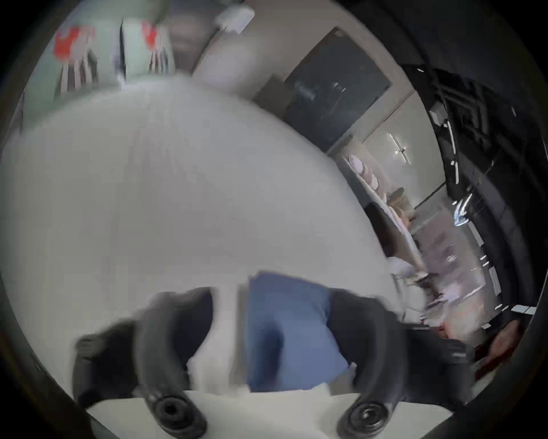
pixel (414, 225) camera depth	4835 mm
lens-to-pixel (386, 187) distance	3291 mm
camera range to pixel (291, 210)	386 mm
pixel (215, 221)/pixel (239, 293) farther from lens	pixel (215, 221)
